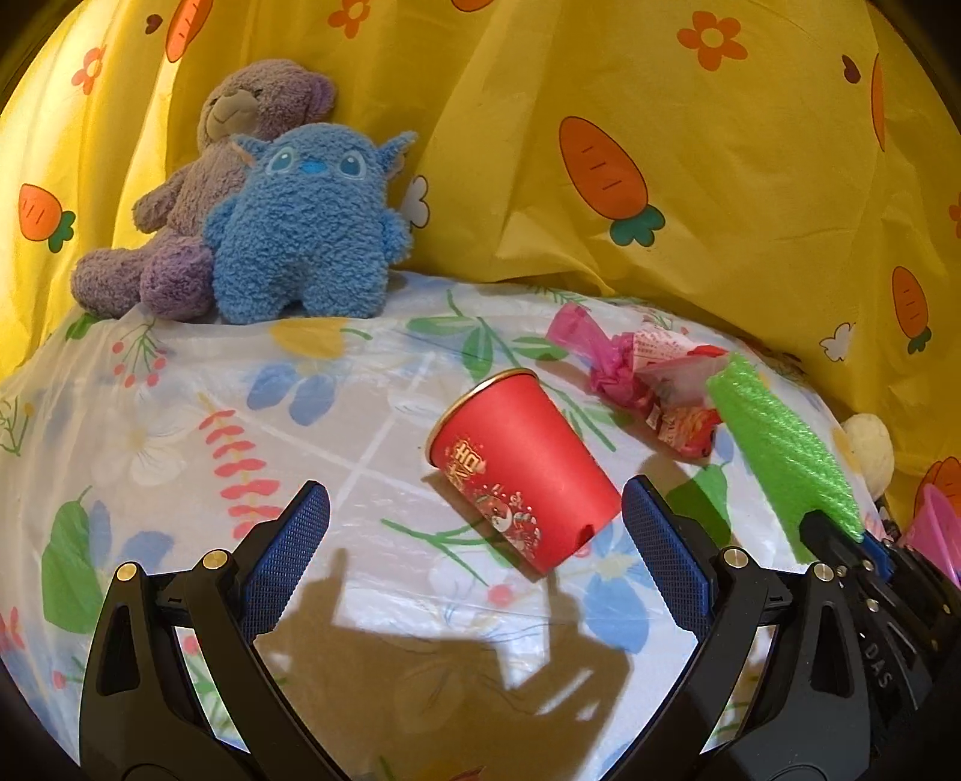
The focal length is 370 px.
<question>For the blue plush to have a larger x coordinate than the red paper cup, which way must the x-axis increase across the image: left or right?</question>
<answer>left</answer>
<question>Along the camera's left-right direction, which way would the red paper cup have to move to get farther from the blue plush: left or right?</question>
<answer>right</answer>
<question>If you ran a tape measure from the lens to each object, which of the red paper cup or the blue plush would give the larger reading?</question>
<answer>the blue plush</answer>
<question>Would turning the camera to the right make the purple teddy bear drift toward the edge of the frame?</question>
<answer>yes</answer>
<question>Sorting the image centre and the purple teddy bear by x descending, which comes first, the centre or the object?</question>
<answer>the centre</answer>
